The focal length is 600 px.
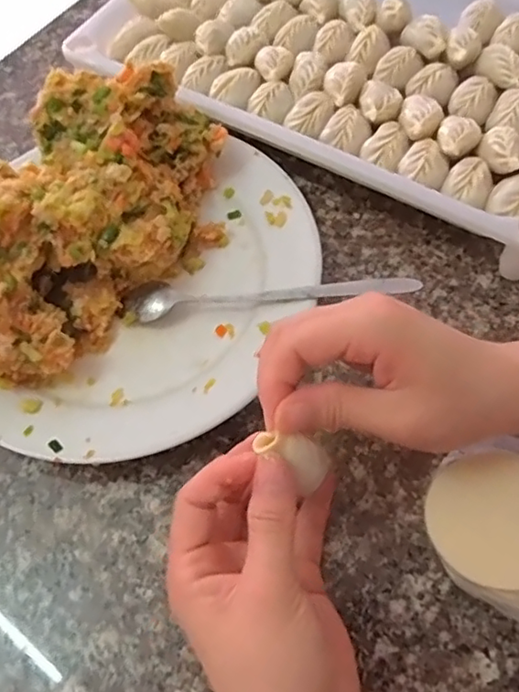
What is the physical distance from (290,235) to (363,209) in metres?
0.07

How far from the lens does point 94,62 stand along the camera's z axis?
1.467 feet

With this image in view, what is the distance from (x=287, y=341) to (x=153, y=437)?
0.12m

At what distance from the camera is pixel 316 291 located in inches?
13.97

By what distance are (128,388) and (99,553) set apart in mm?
92

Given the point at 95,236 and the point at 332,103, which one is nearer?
the point at 95,236

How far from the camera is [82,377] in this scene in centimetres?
35.9

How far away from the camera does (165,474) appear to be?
34.0cm

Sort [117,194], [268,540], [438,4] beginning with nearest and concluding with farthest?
1. [268,540]
2. [117,194]
3. [438,4]

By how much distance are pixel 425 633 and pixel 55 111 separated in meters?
0.36

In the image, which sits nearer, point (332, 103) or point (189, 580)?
point (189, 580)

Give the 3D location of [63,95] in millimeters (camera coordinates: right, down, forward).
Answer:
(-118, -152, 368)

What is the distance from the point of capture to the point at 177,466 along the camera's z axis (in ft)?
1.12

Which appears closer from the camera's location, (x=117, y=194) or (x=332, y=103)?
(x=117, y=194)

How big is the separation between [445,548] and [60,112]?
32.6 cm

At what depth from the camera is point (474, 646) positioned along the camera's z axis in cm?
28.7

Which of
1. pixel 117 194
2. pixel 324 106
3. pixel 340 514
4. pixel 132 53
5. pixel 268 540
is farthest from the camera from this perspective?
pixel 132 53

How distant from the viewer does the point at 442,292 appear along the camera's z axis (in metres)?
0.38

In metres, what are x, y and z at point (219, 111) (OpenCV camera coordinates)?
(-0.027, -0.160, 0.409)

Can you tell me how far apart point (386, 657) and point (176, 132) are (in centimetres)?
32.5

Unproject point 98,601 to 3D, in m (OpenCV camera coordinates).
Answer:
(-0.084, 0.133, 0.314)

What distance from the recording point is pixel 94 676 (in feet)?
0.97

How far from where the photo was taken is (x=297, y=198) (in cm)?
39.1
